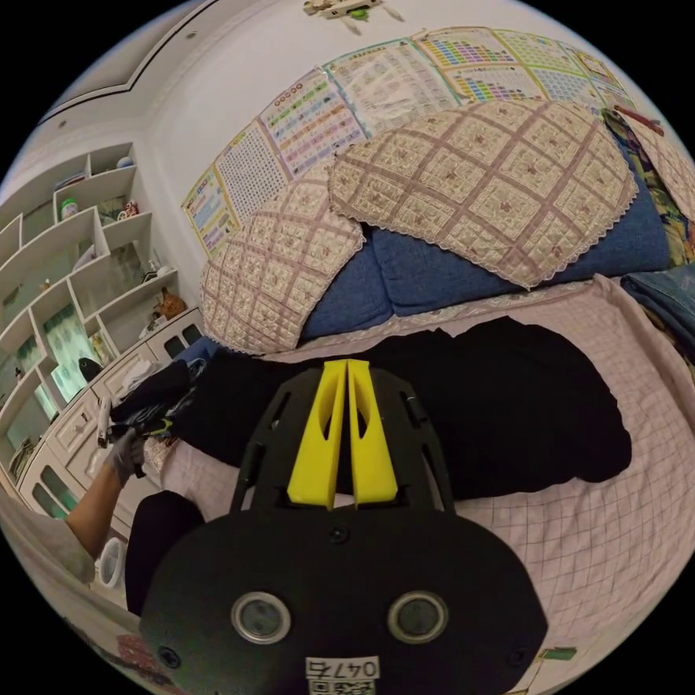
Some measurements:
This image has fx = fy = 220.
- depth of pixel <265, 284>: 86.7 centimeters
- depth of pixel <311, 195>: 72.7 centimeters
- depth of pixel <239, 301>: 97.1 centimeters
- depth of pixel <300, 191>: 74.3 centimeters
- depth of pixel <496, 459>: 21.0 centimeters
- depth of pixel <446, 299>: 61.0 centimeters
